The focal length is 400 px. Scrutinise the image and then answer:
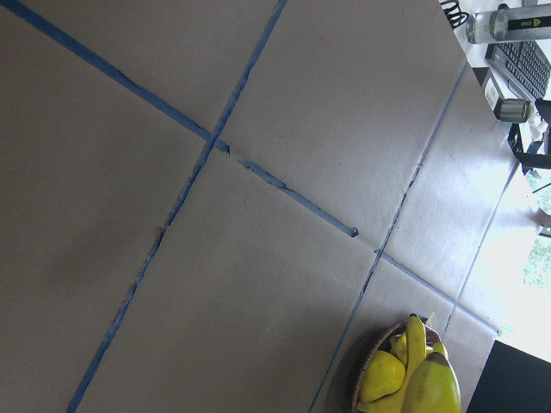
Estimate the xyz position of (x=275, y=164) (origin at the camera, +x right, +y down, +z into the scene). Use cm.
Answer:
(0.0, -5.4, 49.3)

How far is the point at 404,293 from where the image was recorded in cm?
78.1

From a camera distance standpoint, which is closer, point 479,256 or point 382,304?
point 382,304

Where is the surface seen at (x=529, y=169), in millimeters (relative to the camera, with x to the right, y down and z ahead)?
(738, -113, 1161)

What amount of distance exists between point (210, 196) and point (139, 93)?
0.130 metres

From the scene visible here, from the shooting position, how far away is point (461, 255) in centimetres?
92.0

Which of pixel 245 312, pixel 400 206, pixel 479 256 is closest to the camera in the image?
pixel 245 312

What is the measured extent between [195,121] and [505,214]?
3.098 feet

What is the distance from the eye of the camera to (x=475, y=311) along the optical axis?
1063mm

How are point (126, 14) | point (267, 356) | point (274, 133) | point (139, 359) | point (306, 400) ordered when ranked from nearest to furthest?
point (126, 14)
point (139, 359)
point (274, 133)
point (267, 356)
point (306, 400)

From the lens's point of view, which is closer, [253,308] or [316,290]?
[253,308]

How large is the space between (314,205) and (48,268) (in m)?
0.332

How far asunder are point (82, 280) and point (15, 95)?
0.547 ft

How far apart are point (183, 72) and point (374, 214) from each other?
1.286 ft

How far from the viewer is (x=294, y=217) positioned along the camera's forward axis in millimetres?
535

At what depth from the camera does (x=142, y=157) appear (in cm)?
38.2

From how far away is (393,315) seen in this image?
2.528ft

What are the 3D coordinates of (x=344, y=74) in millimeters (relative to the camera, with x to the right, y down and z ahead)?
(92, -181, 538)

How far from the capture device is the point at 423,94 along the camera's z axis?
67.1 cm

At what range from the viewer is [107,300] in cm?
39.0

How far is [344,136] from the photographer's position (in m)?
0.566

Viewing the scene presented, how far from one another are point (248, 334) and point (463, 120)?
0.589 meters

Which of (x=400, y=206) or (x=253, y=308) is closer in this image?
(x=253, y=308)
